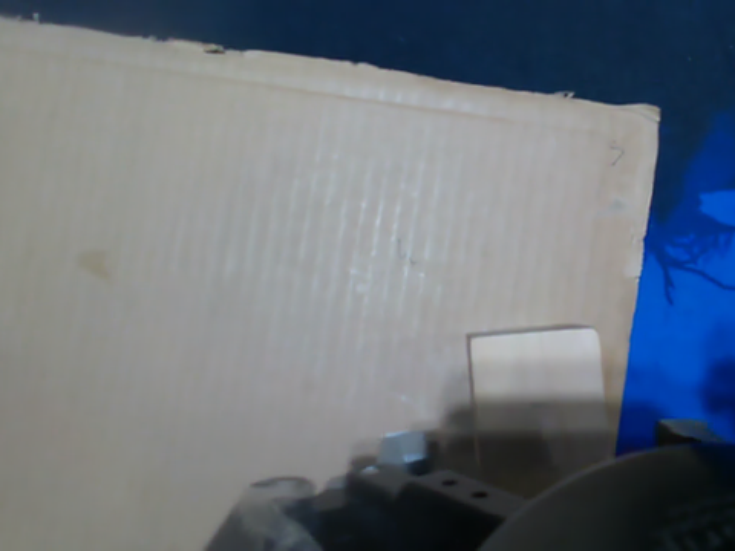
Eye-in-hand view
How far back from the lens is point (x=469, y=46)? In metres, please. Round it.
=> Looks like 0.31 metres.
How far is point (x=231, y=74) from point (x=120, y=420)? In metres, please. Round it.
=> That's roughly 0.16 metres.
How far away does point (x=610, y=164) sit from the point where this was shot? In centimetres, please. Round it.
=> I'd say 30 centimetres.
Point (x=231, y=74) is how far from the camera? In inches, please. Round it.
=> Point (x=231, y=74) sits about 13 inches away.
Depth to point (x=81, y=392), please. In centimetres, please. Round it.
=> It's about 32 centimetres away.
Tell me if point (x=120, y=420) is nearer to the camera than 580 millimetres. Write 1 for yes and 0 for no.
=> 1
